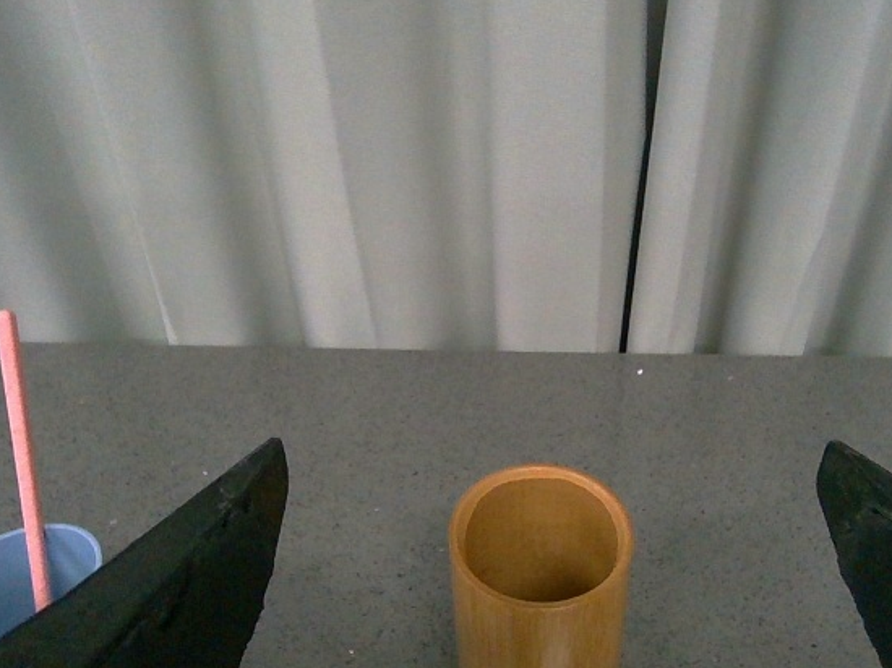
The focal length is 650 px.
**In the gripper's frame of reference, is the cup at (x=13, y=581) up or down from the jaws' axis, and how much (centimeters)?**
The up/down move of the end effector in its own frame that lines it up with the cup at (x=13, y=581) is 20 centimeters down.

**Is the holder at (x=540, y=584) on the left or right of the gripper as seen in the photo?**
That's right.

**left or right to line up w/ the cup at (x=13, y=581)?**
Pretty sure it's left.

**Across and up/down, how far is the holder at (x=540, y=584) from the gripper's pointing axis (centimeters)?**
Go 2 centimeters to the right and 22 centimeters down.

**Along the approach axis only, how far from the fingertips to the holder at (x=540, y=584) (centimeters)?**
15 centimeters from the fingertips.

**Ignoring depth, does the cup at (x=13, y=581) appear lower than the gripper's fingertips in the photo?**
Yes.

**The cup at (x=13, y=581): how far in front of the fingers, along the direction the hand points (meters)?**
0.13 meters or so.

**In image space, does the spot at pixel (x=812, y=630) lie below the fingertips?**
Yes.

